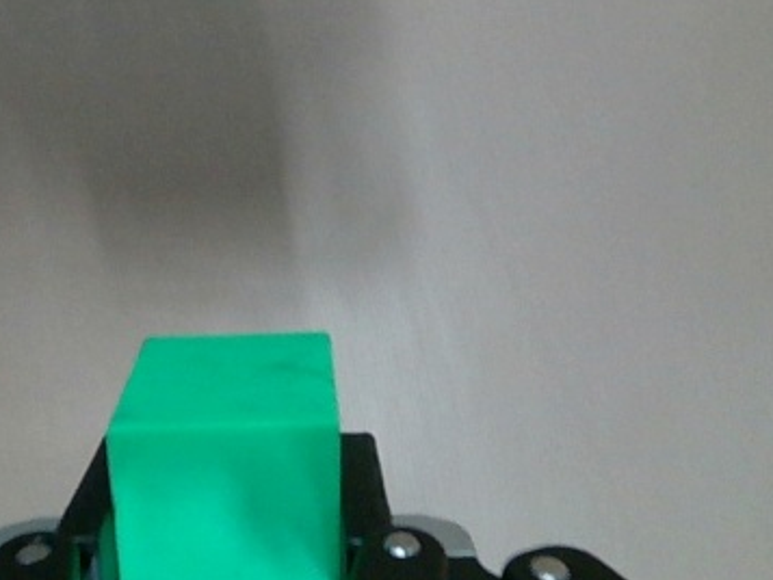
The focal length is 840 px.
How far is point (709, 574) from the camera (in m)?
0.25
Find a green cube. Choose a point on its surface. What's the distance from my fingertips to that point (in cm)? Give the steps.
Where the fingertips would meet: pixel (238, 477), depth ~ 16.4 cm
Green cube: pixel (224, 440), depth ~ 12.2 cm
Forward = object depth - fingertip depth = 12.2 - 16.4 = -4.2 cm
Right of the fingertips ~ 0.1 cm
Down from the fingertips ~ -2.1 cm
Total distance = sqrt(forward**2 + right**2 + down**2) = sqrt((-4.2)**2 + 0.1**2 + (-2.1)**2) = 4.7 cm
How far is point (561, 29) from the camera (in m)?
0.23
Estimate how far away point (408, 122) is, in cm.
23.0
